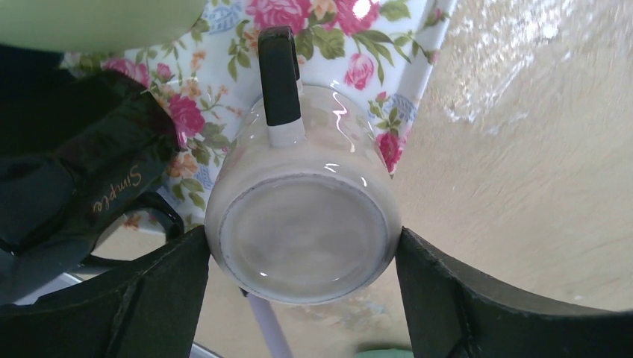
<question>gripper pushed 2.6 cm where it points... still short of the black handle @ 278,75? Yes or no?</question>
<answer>No.</answer>
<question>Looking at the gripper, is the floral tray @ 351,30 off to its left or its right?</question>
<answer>Right.</answer>
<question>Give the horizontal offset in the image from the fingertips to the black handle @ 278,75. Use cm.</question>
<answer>Should be 0.6 cm left.</answer>
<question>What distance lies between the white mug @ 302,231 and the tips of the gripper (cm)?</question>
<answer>approx 2.9 cm</answer>
